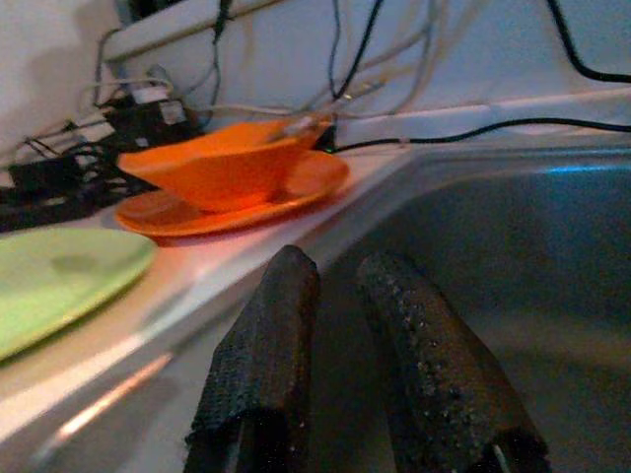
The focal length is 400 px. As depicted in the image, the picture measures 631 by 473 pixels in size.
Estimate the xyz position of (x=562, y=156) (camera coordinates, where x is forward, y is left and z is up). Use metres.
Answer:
(0.308, -0.197, 0.060)

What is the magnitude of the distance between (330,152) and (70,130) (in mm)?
478

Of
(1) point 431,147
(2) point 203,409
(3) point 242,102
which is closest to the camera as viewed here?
(2) point 203,409

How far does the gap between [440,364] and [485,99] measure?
0.401 meters

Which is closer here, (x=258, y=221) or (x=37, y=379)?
(x=37, y=379)

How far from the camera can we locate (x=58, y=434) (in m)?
0.145

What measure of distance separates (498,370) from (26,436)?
16.9 centimetres

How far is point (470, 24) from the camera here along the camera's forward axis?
0.373 meters

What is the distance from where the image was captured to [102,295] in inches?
8.75

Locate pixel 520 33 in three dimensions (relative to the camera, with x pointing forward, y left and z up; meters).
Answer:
(0.355, -0.188, 0.181)

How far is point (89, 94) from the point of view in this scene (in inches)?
28.30

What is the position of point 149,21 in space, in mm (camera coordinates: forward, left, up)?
(623, 261, 336)

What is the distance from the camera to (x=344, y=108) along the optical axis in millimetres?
485

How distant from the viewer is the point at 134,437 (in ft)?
0.458

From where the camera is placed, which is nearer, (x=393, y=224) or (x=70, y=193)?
(x=393, y=224)

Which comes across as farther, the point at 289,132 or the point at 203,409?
the point at 289,132

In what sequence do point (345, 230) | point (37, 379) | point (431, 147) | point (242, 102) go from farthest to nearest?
point (242, 102), point (431, 147), point (345, 230), point (37, 379)

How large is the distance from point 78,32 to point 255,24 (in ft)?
1.286

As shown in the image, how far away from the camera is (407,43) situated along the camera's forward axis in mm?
412

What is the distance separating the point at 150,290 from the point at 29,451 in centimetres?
11.1

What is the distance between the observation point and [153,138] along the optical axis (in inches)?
23.69

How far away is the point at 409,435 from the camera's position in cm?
6.1

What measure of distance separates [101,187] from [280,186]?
0.926 ft
